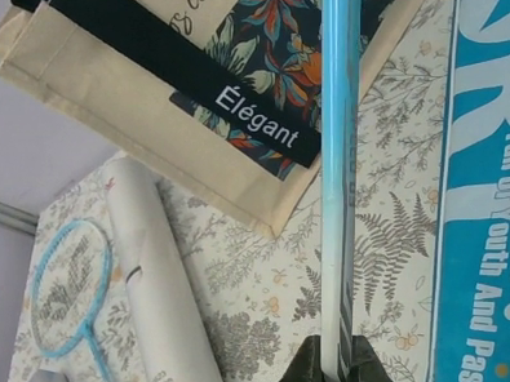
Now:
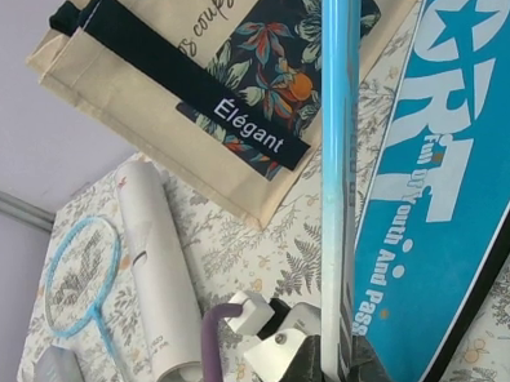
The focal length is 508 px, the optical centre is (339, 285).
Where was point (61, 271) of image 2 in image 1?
[47, 281]
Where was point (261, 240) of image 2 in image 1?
[274, 251]
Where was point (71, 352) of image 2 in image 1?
[62, 376]
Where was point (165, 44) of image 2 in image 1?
[153, 20]
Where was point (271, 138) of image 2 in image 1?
[284, 131]
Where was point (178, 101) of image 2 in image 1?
[172, 91]
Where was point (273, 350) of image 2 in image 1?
out of view
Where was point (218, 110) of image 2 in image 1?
[221, 100]
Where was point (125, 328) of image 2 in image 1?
[122, 350]
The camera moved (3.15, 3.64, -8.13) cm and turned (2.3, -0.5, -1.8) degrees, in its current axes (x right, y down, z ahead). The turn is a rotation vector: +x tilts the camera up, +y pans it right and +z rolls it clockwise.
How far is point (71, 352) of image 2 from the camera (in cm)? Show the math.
In image 1: (62, 376)
Lens distortion: small
Without the rotation = (62, 376) rotated by (-2.3, 0.5, 1.8) degrees = (63, 388)
Parallax in y = 388 - 352 = 36 px
Pixels from centre = 388 - 285 = 103 px
Depth = (focal length · move down - pixels from centre · move ahead) / parallax = (508 · 3.64 - 103 · (-8.13)) / 36 = (1849.12 - (-837.39)) / 36 = 2686.51 / 36 = 74.6 cm
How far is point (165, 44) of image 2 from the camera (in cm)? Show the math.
In image 1: (153, 20)
Lens distortion: small
Without the rotation = (153, 20) rotated by (-2.3, 0.5, 1.8) degrees = (170, 41)
Parallax in x = 170 - 165 = 5 px, too small to triangulate
Depth by eye ≈ 45.3 cm
